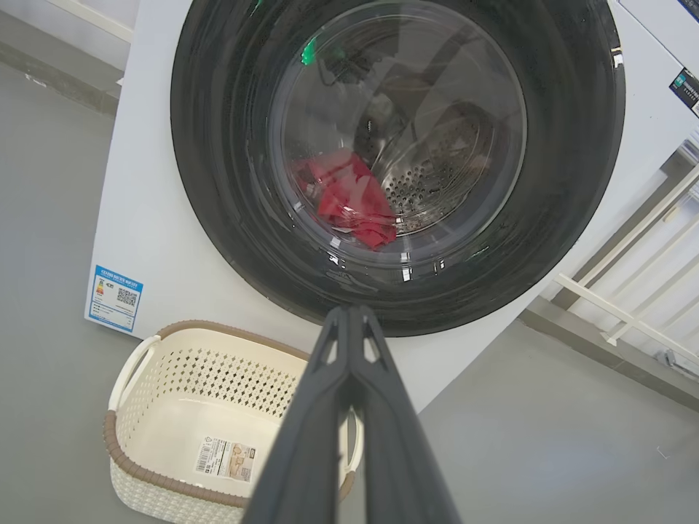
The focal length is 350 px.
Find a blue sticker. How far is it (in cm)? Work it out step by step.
Location: (116, 290)
Edges: (91, 293), (138, 304)
Span in the image = sqrt((138 - 91)**2 + (304 - 293)**2) = 48 px
Actual span ~ 6.3 cm
Distance = focal length * actual span / span in the image = 350 * 6.3 / 48 = 45.9 cm
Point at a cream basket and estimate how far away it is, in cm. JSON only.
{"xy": [207, 380], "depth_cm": 50.0}
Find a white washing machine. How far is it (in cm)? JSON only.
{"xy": [440, 92], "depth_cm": 39.4}
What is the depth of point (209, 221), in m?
0.39
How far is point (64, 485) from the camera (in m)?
0.35
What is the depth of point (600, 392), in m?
1.19
